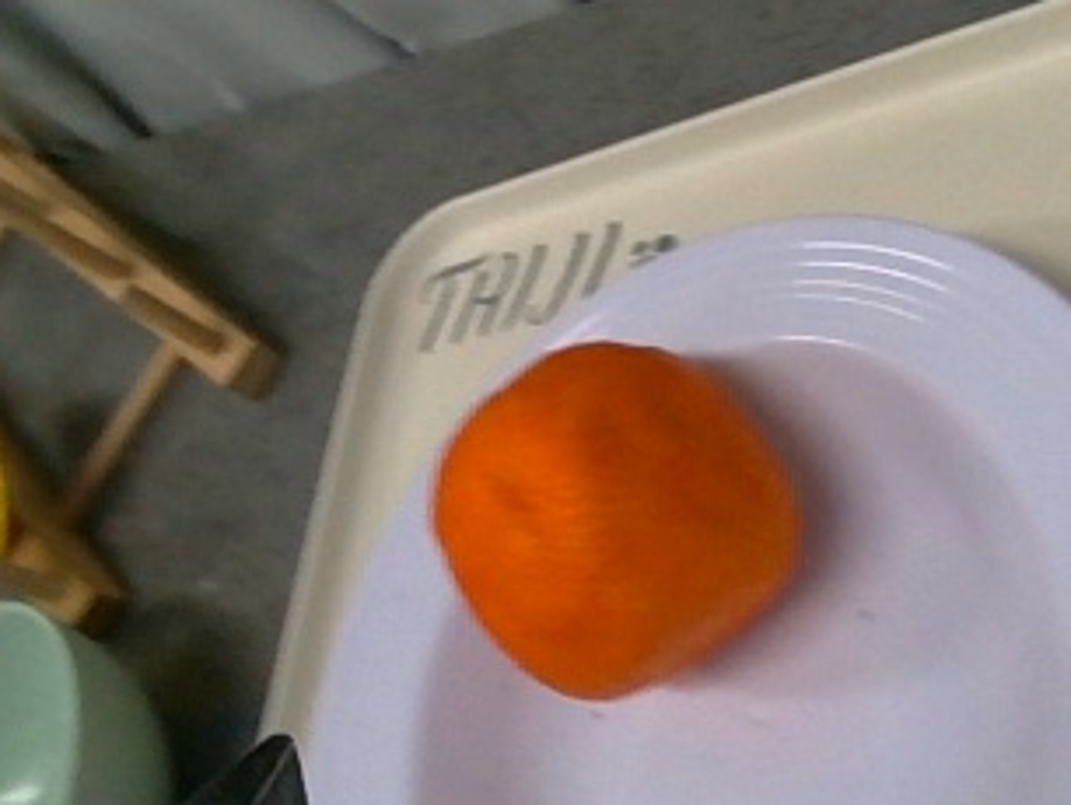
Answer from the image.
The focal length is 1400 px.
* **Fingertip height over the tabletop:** 18 centimeters
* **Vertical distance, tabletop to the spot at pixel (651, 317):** 3 centimeters
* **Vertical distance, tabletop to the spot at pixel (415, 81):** 0 centimeters
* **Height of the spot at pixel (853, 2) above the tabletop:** 0 centimeters
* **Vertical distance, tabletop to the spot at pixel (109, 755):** 5 centimeters
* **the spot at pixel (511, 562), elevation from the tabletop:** 8 centimeters
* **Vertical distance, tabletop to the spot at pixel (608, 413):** 7 centimeters
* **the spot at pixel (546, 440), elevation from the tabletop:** 8 centimeters
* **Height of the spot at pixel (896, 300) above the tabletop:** 3 centimeters
